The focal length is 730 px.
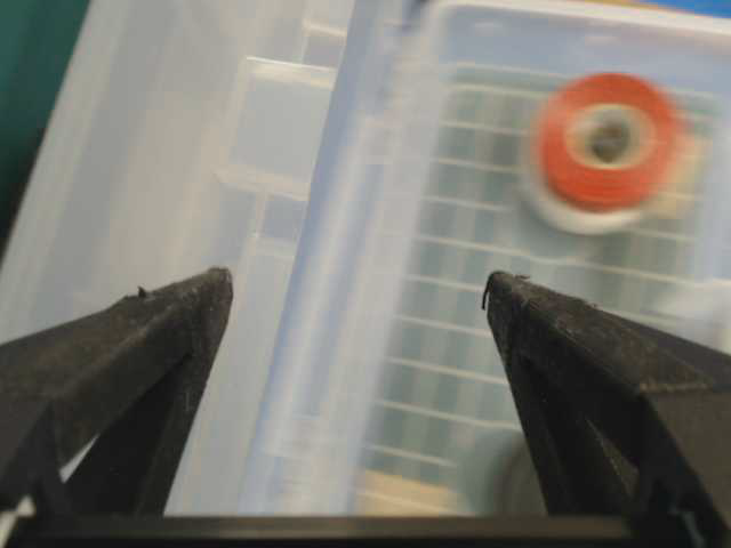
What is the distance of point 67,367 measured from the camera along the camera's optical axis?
0.104 meters

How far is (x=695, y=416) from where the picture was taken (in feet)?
0.293

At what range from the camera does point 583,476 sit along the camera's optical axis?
125 millimetres

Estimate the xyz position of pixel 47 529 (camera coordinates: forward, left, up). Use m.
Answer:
(0.089, 0.038, -0.032)

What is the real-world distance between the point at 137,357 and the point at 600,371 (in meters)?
0.071

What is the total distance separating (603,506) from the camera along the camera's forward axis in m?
0.121

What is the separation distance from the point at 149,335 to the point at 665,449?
8.0 cm

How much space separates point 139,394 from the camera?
11.9 cm

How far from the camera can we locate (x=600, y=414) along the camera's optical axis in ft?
0.345

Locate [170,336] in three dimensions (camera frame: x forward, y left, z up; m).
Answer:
(0.130, 0.033, -0.012)

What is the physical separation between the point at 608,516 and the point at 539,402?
0.027m

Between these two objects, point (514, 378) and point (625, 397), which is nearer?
point (625, 397)

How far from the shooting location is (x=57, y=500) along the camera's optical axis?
9.3 cm

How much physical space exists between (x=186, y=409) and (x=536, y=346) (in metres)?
0.068

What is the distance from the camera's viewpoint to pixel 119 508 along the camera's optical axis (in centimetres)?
12.3

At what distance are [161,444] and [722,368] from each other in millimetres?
93

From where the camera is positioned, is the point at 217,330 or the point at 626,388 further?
the point at 217,330

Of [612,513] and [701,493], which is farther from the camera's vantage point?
[612,513]

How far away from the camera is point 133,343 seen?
11.6 centimetres

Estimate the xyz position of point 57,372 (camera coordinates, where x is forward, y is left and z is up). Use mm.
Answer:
(102, 41, -15)

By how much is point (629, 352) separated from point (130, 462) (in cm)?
8.6
